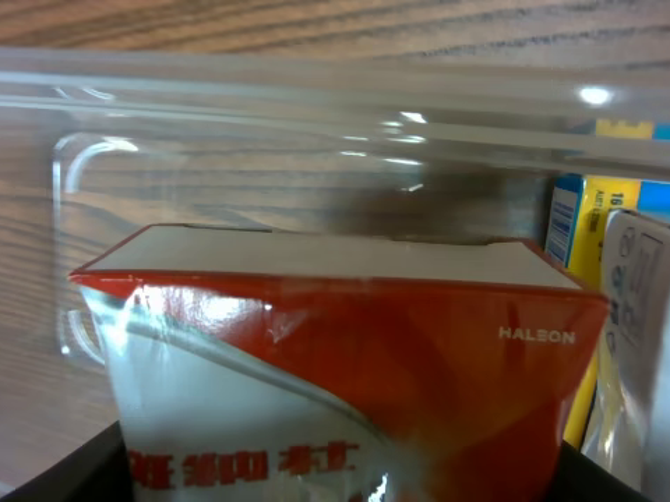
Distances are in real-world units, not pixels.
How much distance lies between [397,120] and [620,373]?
0.332ft

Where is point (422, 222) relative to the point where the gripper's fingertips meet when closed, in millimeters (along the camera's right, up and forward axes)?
(33, 45, 65)

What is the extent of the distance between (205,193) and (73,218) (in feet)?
0.228

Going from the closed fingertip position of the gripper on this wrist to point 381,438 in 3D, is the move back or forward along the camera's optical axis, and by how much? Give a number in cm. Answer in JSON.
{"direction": "back", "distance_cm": 3.4}

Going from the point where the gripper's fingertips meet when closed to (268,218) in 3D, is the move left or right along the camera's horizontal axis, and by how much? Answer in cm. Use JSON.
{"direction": "left", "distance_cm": 2.3}

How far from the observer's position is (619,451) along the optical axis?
8.9cm

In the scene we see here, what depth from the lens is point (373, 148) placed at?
15.9 centimetres

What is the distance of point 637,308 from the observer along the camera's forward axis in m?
0.084

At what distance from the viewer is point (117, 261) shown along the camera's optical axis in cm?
6.2

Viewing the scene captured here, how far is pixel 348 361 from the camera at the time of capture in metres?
0.059

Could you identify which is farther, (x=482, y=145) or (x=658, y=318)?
(x=482, y=145)

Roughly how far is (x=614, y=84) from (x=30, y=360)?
27.5 cm

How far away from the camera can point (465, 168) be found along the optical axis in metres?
0.153

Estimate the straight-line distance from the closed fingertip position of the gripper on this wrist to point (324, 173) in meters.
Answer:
0.094

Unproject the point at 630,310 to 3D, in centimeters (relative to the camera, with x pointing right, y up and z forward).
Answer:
(5.7, -1.1, 8.8)

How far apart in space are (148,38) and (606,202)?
0.557 feet

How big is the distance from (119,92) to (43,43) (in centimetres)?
4.3

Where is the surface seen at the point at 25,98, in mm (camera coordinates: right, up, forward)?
(-137, 68, 195)

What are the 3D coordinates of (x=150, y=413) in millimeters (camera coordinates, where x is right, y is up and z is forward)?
(-25, -22, 61)

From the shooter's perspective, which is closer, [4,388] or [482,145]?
[482,145]

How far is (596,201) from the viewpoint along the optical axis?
0.111 meters

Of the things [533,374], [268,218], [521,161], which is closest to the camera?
[533,374]

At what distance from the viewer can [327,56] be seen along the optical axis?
0.521 feet

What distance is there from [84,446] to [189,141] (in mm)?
134

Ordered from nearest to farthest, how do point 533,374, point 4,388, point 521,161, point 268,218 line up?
point 533,374 < point 521,161 < point 268,218 < point 4,388

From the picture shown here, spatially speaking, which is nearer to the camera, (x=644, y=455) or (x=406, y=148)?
(x=644, y=455)

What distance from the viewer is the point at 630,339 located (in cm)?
8.7
